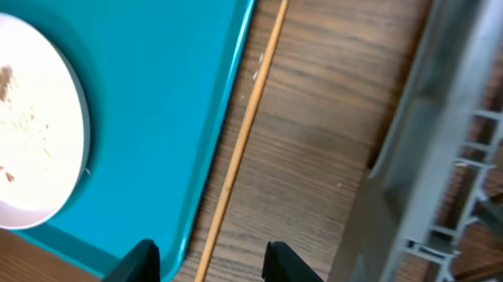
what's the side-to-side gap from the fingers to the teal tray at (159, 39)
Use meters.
0.040 meters to the left
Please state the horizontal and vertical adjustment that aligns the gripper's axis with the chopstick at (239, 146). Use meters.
0.020 meters to the right, 0.051 meters down
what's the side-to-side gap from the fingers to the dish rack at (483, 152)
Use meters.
0.150 meters to the right
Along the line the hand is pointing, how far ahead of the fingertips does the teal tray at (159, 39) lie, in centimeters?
20.4 centimeters
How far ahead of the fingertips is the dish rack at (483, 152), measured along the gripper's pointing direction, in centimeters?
10.4 centimeters
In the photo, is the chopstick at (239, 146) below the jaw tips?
No
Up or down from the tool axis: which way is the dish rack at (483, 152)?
Down
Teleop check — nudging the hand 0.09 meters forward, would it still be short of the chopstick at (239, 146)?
Yes
